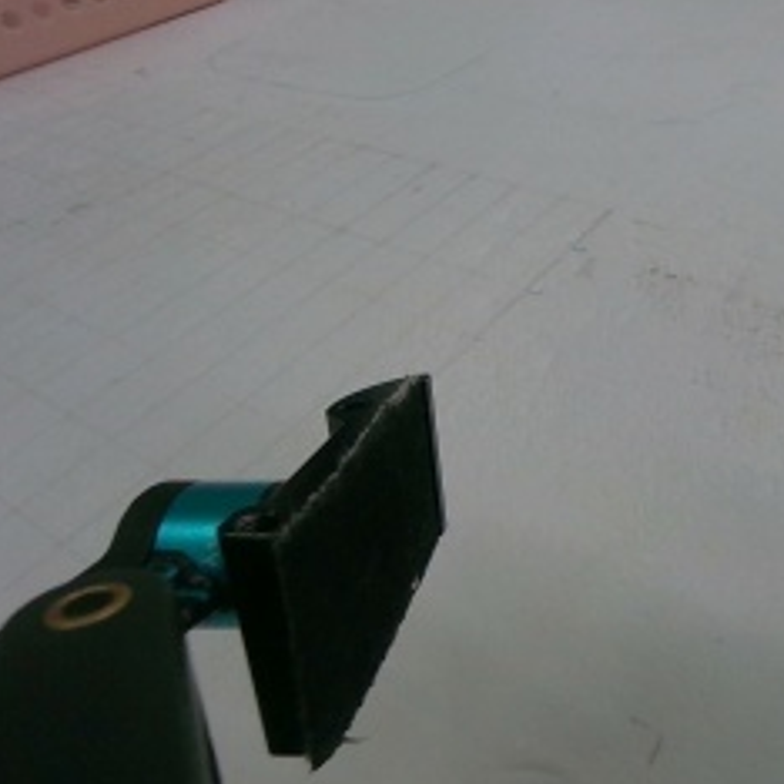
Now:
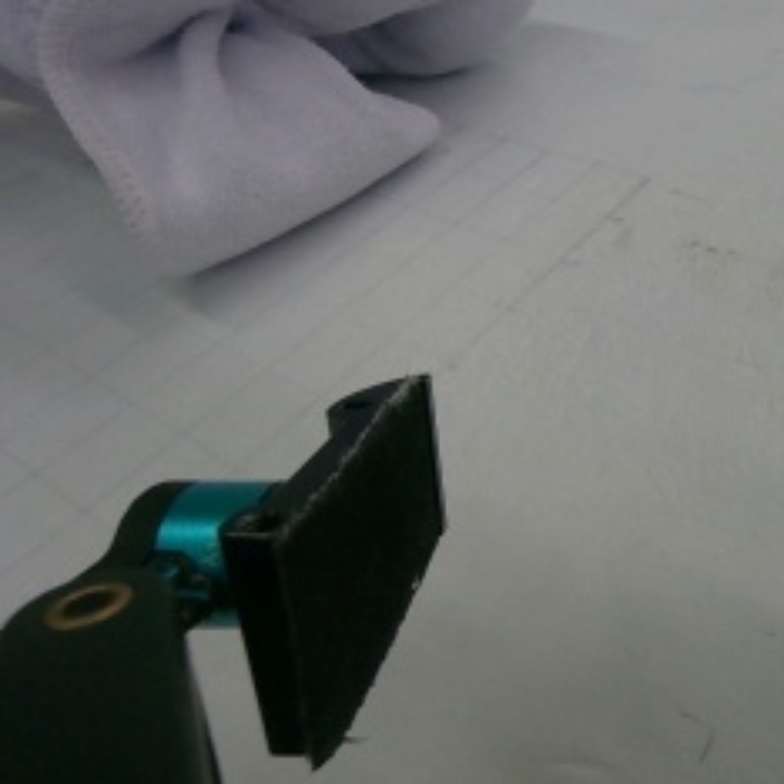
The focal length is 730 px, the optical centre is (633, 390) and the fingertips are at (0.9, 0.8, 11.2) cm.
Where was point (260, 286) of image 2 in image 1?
[234, 323]
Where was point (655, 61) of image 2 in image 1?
[620, 97]
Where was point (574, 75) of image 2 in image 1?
[543, 112]
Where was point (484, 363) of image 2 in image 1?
[450, 390]
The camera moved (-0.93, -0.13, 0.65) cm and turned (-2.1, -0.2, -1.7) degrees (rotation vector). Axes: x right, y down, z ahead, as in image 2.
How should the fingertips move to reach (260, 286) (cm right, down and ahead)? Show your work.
Same point in image 1: (234, 323)
Lens distortion: small
Without the rotation = (234, 323) rotated by (2.1, 0.2, 1.7) degrees = (238, 284)
Parallax in x = 238 - 260 = -22 px
Pixels from centre = 238 - 633 = -395 px
Depth = (focal length * move right - pixels from centre * move ahead) / parallax = (730 * (-0.93) - (-395) * 0.65) / (-22) = (-678.9 - (-256.75)) / (-22) = -422.15 / (-22) = 19.2 cm
Right of the camera = (x - centre x) * depth / focal length = (260 - 633) * 19.2 / 730 = -9.8 cm
Down from the camera = (y - centre y) * depth / focal length = (286 - 390) * 19.2 / 730 = -2.7 cm
From the fingertips = (right, down, depth) - fingertips = (-9.8, -2.7, 19.2) - (0.9, 0.8, 11.2) = (-10.7, -3.5, 8.0) cm
Between the fingers? no
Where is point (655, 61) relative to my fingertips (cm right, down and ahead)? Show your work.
Same point in image 1: (620, 97)
Lens distortion: small
Without the rotation = (620, 97) rotated by (2.1, 0.2, 1.7) degrees = (632, 65)
Parallax in x = 632 - 655 = -23 px
Pixels from centre = 632 - 633 = -1 px
Depth = (focal length * move right - pixels from centre * move ahead) / parallax = (730 * (-0.93) - (-1) * 0.65) / (-23) = (-678.9 - (-0.65)) / (-23) = -678.25 / (-23) = 29.5 cm
Right of the camera = (x - centre x) * depth / focal length = (655 - 633) * 29.5 / 730 = 0.9 cm
Down from the camera = (y - centre y) * depth / focal length = (61 - 390) * 29.5 / 730 = -13.3 cm
From the fingertips = (right, down, depth) - fingertips = (0.9, -13.3, 29.5) - (0.9, 0.8, 11.2) = (0.0, -14.1, 18.3) cm
Between the fingers? no
